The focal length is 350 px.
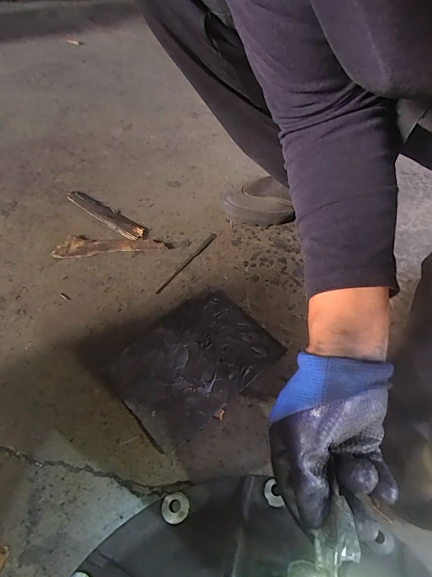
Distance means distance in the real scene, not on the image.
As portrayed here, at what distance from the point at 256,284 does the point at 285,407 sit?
265 mm

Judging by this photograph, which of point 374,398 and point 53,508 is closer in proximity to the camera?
point 374,398

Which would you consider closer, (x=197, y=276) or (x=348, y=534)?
(x=348, y=534)

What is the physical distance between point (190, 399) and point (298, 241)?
32.1cm

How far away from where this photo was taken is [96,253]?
547 mm

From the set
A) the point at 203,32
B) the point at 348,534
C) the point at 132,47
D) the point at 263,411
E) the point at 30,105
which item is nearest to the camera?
the point at 348,534

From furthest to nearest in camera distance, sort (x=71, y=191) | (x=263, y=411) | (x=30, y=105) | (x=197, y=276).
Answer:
1. (x=30, y=105)
2. (x=71, y=191)
3. (x=197, y=276)
4. (x=263, y=411)

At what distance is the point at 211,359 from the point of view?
44.0 centimetres

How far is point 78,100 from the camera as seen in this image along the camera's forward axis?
33.36 inches

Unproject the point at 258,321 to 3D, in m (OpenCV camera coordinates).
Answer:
(0.059, 0.045, 0.487)

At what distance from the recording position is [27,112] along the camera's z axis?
0.79m

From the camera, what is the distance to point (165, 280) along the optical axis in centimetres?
52.3

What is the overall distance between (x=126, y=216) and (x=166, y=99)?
0.45 metres

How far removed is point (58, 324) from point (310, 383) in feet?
1.11

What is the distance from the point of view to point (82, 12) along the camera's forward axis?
125.8cm

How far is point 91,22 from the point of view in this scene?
3.949 feet

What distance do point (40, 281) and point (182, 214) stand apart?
0.25 meters

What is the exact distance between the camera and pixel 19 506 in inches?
13.15

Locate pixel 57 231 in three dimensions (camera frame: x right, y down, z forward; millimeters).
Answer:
(-259, -93, 575)

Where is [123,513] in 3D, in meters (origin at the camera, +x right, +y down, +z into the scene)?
(-0.089, 0.216, 0.337)

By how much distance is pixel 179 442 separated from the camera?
373 millimetres

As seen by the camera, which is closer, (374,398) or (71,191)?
(374,398)

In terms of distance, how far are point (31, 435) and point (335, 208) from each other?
38.3 centimetres
